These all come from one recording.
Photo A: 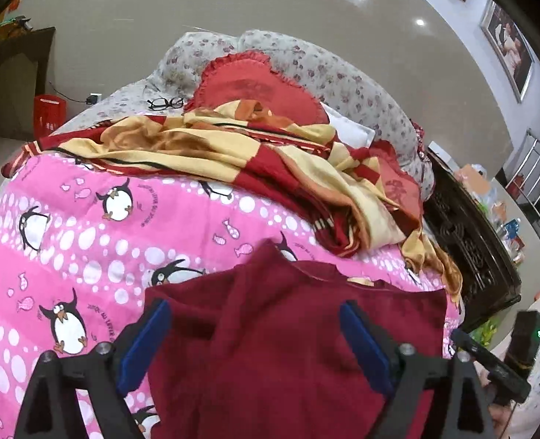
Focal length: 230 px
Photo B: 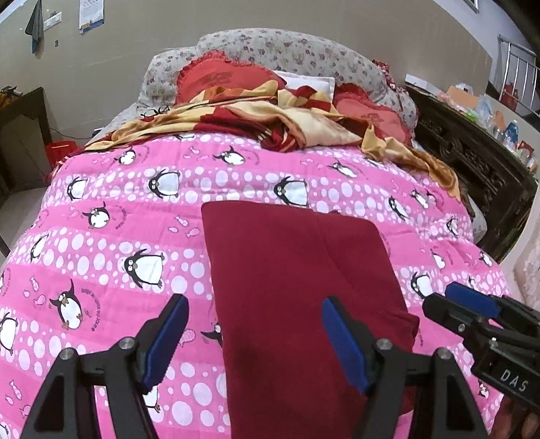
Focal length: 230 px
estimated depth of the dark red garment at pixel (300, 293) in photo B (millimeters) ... 186
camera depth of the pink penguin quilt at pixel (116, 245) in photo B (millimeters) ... 238
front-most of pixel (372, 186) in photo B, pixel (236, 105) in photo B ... pixel (372, 186) in photo B
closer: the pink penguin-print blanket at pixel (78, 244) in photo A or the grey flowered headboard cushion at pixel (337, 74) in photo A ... pink penguin-print blanket
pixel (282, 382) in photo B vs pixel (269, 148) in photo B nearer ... pixel (282, 382) in photo B
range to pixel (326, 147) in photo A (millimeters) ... 447
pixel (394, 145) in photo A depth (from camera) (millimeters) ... 846
